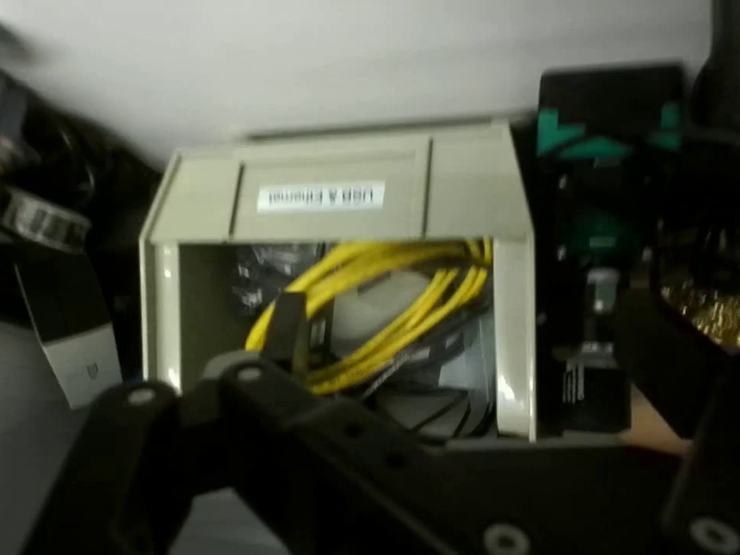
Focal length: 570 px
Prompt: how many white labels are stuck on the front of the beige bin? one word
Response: one

Prompt: Compute the depth difference, the point at column 2, row 120 minus the point at column 308, row 400. Reply in plain English.
Response: About 20.6 cm.

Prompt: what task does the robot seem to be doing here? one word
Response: picking

Prompt: How far into the scene is the beige open-front bin near column 196, row 200, counting from the camera? Reply in plain English.
Response: About 31.2 cm.

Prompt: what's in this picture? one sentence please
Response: a blurry view past dark gripper parts of a beige bin with yellow and black cables inside, with assorted dark items on either side.

Prompt: how far between the beige open-front bin near column 196, row 200 and the point at column 72, row 392
Reply in plain English.
Response: Estimated: 24.6 cm.

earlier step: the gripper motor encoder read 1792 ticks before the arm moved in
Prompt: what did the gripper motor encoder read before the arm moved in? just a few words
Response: 1792 ticks

